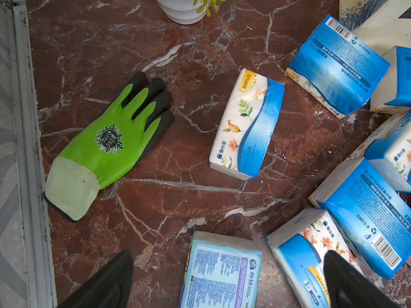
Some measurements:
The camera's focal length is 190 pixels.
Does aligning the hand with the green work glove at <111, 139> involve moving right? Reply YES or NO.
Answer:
NO.
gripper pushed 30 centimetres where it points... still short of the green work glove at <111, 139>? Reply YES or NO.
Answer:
NO.
